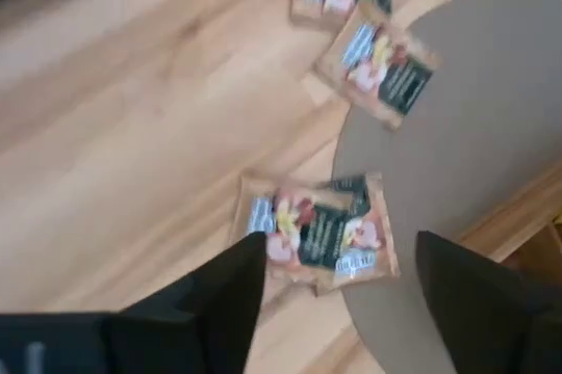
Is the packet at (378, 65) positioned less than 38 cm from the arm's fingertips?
yes
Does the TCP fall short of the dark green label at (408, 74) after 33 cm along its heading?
no
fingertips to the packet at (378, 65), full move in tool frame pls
right by 3.7 cm, up by 5.7 cm and forward by 16.5 cm
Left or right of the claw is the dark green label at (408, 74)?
right
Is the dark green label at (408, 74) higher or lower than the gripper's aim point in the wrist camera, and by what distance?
up by 5.1 cm
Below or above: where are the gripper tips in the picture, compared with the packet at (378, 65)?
below
